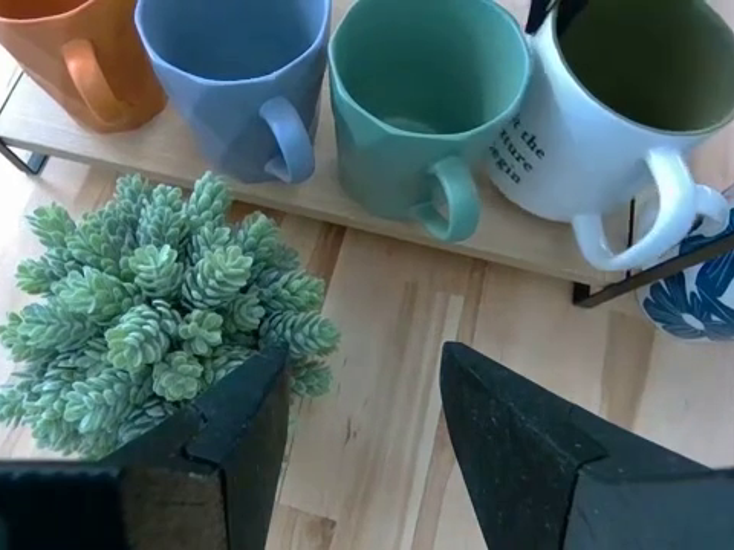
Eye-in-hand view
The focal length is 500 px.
[request] If I widen the canvas only on the side opposite where the spiky plant at (x=164, y=313) lies relative to the gripper, do I extend the right or left edge? Answer in JSON.
[reply] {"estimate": "right"}
[request] Suppose a half-photo thumbnail must exclude the spiky plant at (x=164, y=313). Which half, right or left, should it show? Answer in JSON.
[reply] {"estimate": "right"}
